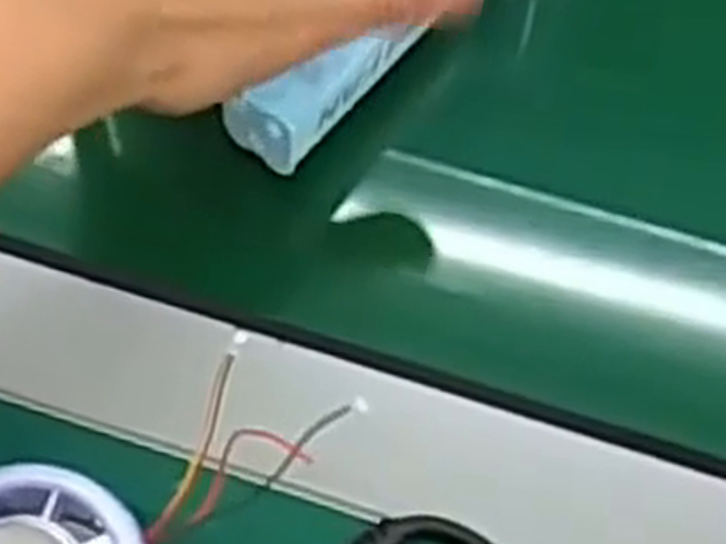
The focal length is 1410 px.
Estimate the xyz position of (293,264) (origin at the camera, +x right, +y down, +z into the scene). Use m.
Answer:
(-0.024, -0.003, 0.477)

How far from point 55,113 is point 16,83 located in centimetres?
1.2

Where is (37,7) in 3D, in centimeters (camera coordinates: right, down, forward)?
(-7.1, -5.8, 30.3)

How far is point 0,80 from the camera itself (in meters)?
0.29

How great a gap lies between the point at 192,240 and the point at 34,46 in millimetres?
183

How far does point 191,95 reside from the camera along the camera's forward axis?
0.34 m

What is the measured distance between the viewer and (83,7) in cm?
30.8

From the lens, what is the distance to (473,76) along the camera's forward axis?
1.640 feet

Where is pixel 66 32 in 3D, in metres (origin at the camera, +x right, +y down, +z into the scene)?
(-0.065, -0.052, 0.302)

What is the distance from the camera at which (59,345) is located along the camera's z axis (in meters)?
0.40

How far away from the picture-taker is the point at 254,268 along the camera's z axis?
0.47 m

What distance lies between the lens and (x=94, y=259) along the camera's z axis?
0.49 metres

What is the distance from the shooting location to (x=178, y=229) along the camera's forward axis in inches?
18.82

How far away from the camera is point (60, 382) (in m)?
0.40
